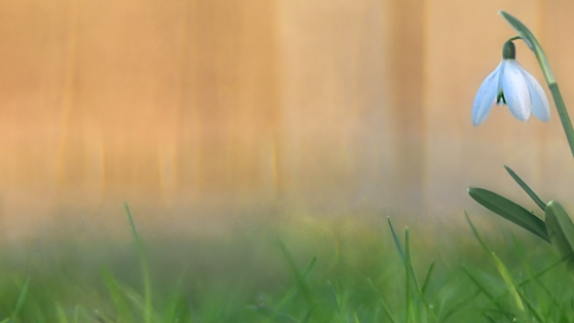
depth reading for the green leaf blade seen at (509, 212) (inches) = 13.4
